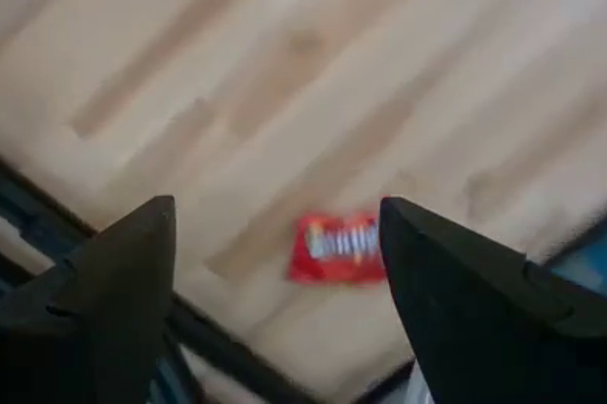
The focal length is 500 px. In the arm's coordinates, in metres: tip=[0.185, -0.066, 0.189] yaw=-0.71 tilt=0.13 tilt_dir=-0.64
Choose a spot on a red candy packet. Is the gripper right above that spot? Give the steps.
Red candy packet: pixel (334, 250)
Going straight down, the gripper lands at: (210, 52)
Gap right in the image: about 0.081 m
Gap up in the image: about -0.137 m
Image right, in the arm's axes = (cos(yaw), sin(yaw)) = (cos(-0.71), sin(-0.71)) = (0.758, -0.652)
Image up, in the arm's axes = (-sin(yaw), cos(yaw)) = (0.652, 0.758)
Move = gap right * image right + gap up * image up = 0.081 * (0.758, -0.652) + (-0.137) * (0.652, 0.758) = (-0.028, -0.157) m
New position = tip + move = (0.185, -0.066) + (-0.028, -0.157) = (0.157, -0.223) m
Length of the move = sqrt((-0.028)^2 + (-0.157)^2) = 0.159 m
Lined up (within 0.02 m)? 0.159 >= 0.02, so no
